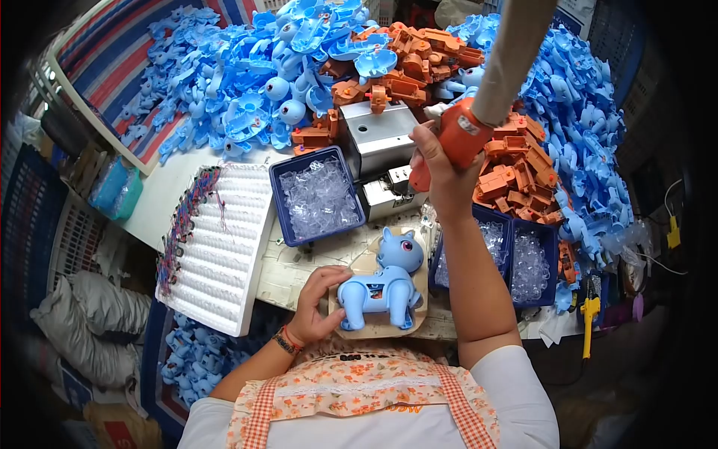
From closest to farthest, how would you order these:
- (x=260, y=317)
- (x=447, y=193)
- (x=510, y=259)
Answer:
(x=447, y=193)
(x=510, y=259)
(x=260, y=317)

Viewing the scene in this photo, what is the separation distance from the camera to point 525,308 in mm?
324

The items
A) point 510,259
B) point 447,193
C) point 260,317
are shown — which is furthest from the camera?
point 260,317

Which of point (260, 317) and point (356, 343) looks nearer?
point (356, 343)

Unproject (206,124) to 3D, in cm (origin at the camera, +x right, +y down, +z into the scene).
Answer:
(-43.2, -28.3, 56.8)

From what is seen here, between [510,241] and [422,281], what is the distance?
185mm

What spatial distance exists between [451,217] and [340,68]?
36.4 cm

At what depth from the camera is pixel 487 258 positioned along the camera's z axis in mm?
235

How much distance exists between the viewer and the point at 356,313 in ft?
0.973

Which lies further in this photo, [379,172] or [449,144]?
[379,172]

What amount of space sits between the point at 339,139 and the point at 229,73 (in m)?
0.388

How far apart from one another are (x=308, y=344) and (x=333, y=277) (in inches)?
6.20

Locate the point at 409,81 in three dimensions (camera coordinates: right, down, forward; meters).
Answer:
(0.121, -0.259, 0.373)

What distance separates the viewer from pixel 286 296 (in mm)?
394

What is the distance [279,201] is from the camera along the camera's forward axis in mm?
403

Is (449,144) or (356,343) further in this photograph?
(356,343)

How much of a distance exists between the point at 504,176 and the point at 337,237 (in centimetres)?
37.1

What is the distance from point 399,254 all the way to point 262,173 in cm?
33.4

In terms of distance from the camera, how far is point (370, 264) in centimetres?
36.4

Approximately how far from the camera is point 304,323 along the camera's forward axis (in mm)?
316

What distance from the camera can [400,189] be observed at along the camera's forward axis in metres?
0.382

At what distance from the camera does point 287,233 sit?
38.6 centimetres

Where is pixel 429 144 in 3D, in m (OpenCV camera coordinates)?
(0.076, -0.067, 0.194)
